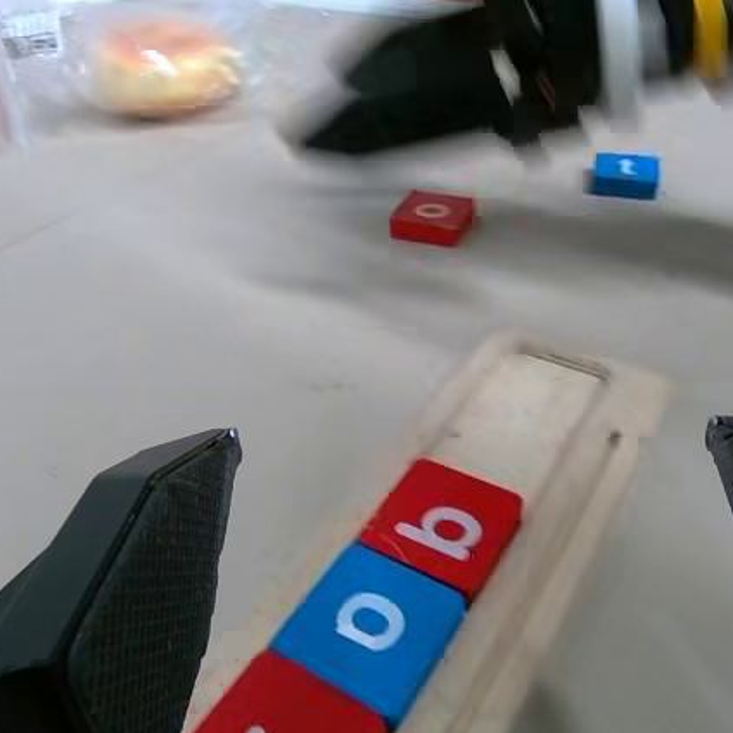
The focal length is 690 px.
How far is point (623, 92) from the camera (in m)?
0.222
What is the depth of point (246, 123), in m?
0.411
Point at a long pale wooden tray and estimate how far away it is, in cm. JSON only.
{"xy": [533, 419], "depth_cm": 20.2}
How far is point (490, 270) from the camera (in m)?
0.272
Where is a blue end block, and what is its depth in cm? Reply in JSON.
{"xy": [372, 630], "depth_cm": 14.0}
